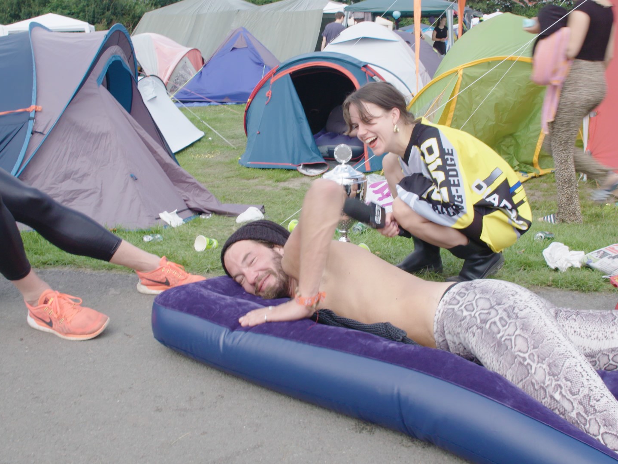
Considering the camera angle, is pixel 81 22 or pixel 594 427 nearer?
pixel 594 427

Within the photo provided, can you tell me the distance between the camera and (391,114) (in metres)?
3.07

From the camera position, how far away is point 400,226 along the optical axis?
3321 millimetres

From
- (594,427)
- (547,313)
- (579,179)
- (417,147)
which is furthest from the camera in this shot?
(579,179)

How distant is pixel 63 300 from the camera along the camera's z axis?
2.87 metres

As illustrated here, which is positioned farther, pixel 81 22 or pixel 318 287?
pixel 81 22

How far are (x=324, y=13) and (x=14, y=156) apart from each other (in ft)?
50.2

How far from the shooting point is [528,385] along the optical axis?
1921mm

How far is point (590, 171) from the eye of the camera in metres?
4.56

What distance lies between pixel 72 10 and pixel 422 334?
108ft

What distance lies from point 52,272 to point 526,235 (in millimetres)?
3345

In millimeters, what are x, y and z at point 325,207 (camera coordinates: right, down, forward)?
(60, -87, 2107)

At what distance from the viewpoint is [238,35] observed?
45.2 ft

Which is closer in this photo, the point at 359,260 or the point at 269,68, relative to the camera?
the point at 359,260

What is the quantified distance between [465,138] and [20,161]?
3702 millimetres

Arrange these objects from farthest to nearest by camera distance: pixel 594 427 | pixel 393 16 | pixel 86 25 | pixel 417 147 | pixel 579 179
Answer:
pixel 86 25 → pixel 393 16 → pixel 579 179 → pixel 417 147 → pixel 594 427

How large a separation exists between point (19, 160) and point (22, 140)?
19 centimetres

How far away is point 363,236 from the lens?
443cm

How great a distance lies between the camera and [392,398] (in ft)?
6.53

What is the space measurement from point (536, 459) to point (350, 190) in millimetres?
2621

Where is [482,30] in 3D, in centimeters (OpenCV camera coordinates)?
(200, -232, 676)

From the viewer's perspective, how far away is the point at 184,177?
5555mm

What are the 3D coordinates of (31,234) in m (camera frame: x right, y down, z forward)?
(-2.10, 0.02, 4.46)
